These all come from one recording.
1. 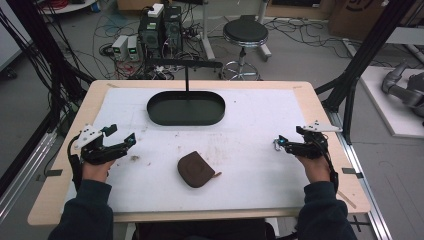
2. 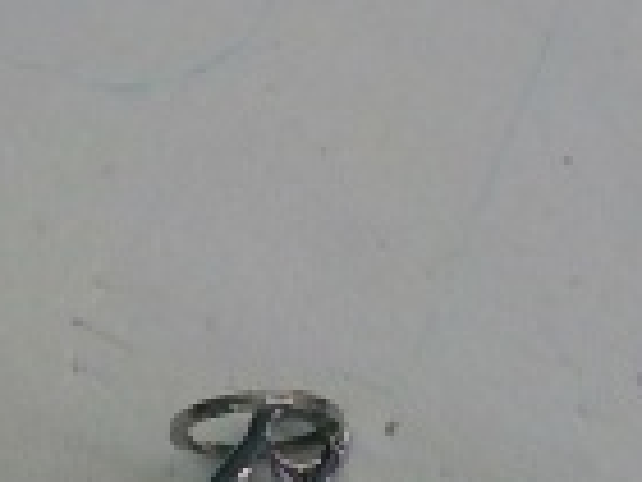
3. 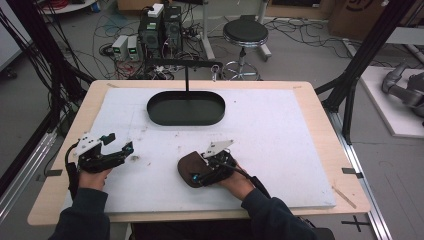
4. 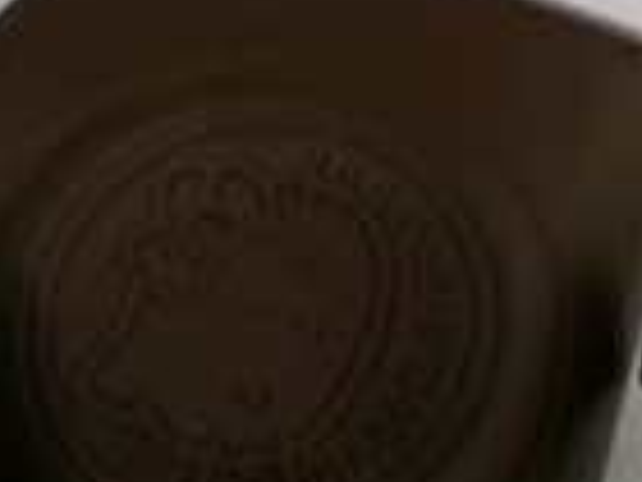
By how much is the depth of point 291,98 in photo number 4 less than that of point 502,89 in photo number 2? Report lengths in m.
0.145
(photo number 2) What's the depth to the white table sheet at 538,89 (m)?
0.255
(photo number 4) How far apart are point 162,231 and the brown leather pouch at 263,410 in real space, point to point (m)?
0.022
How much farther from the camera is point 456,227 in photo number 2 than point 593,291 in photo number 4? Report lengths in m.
0.119
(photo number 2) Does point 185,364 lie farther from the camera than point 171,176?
no
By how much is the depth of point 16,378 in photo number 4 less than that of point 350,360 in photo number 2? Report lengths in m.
0.097
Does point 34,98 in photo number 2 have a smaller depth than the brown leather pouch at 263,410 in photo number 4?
no
